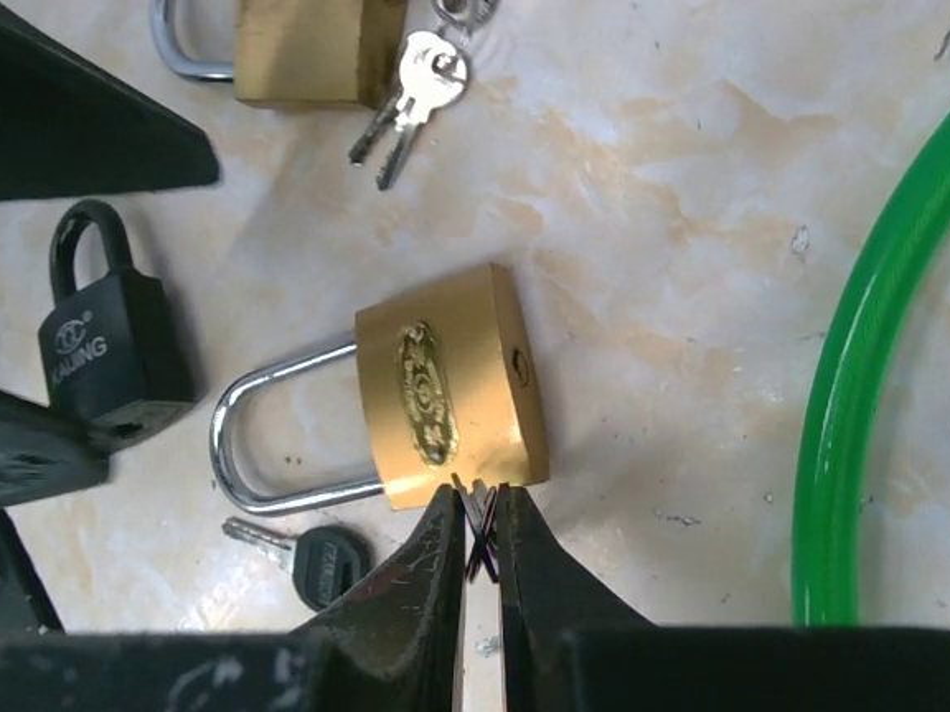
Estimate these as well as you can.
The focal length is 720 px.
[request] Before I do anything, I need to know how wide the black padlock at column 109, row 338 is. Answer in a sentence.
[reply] I'd estimate 48 mm.
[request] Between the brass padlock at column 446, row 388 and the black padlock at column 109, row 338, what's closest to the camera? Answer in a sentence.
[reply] The brass padlock is in front.
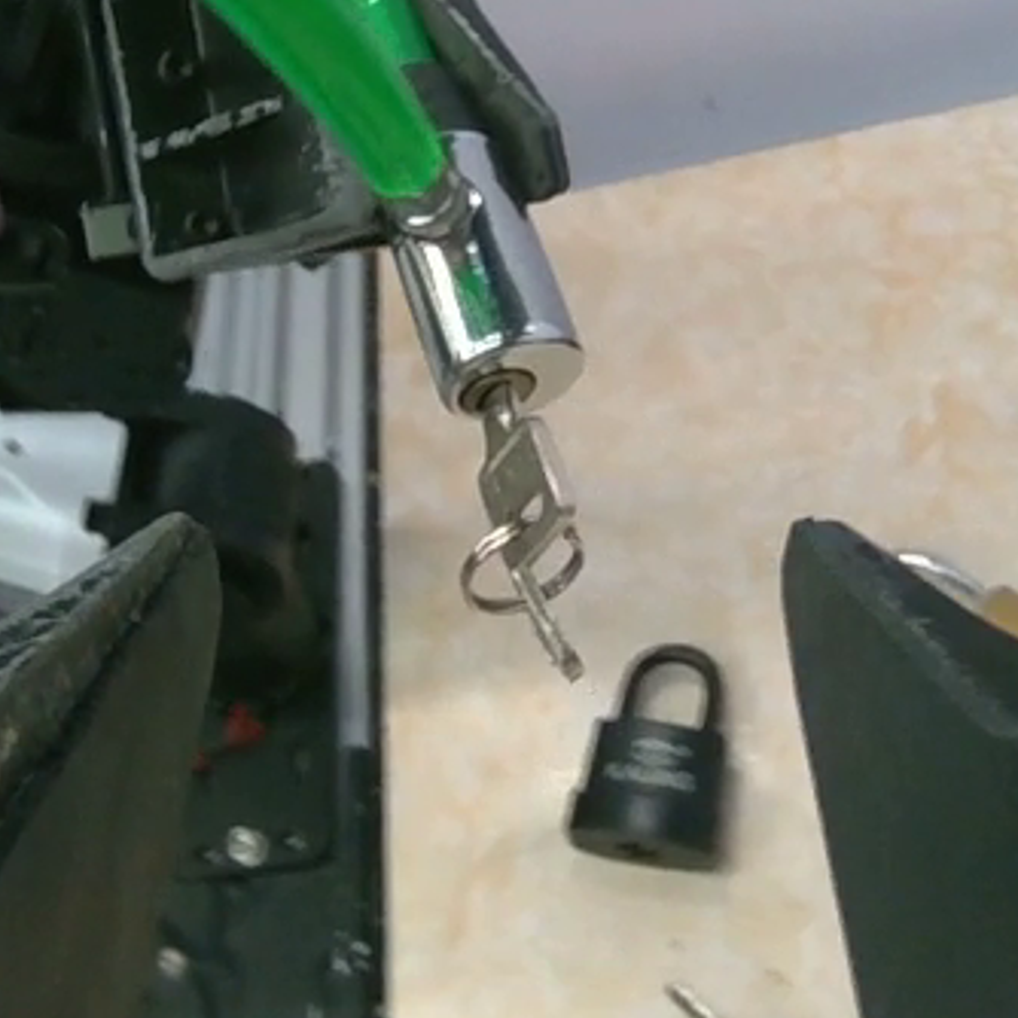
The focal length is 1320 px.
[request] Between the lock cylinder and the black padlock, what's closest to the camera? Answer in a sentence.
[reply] The lock cylinder is in front.
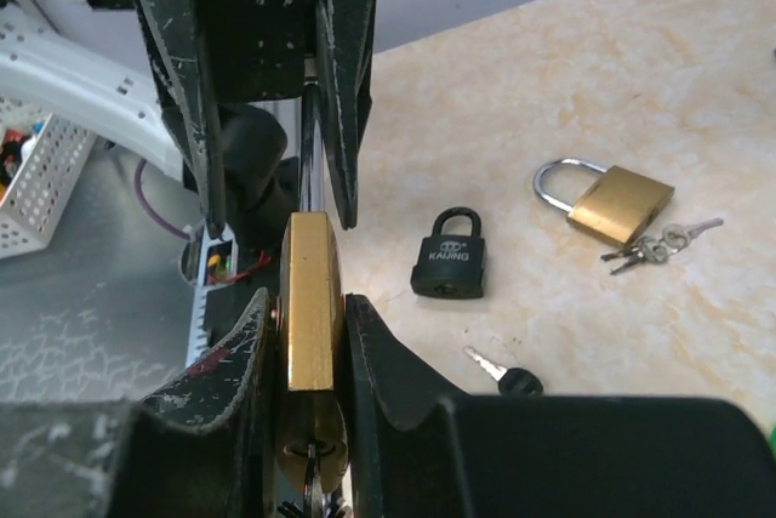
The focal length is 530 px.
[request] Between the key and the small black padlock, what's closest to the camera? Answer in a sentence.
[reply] The key is in front.
